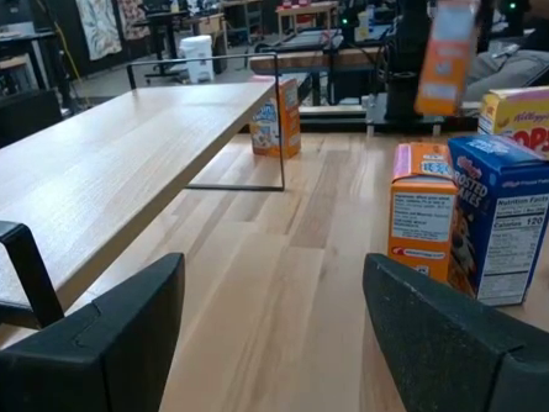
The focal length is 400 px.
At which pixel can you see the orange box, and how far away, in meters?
(447, 52), 0.465 meters

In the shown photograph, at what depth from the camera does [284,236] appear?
1.483 feet

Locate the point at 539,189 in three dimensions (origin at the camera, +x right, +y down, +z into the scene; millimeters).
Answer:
(178, -11, 282)

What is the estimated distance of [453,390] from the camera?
0.236 ft

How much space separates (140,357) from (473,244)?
302 mm

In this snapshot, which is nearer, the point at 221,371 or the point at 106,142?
the point at 221,371

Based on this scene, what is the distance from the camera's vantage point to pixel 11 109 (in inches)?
111.66

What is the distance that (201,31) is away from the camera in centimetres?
534.9

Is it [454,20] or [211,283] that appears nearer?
[211,283]

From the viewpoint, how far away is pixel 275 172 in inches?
23.86

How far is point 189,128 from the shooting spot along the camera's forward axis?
0.339 metres

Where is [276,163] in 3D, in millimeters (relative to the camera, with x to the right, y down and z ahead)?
(2, -67, 635)

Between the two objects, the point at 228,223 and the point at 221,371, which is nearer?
the point at 221,371

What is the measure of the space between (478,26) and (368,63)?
1.311 m

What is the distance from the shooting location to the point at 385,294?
0.095 m

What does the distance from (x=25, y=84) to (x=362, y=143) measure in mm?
3672

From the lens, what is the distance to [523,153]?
0.290 meters

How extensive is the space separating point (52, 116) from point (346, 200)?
340.2 cm
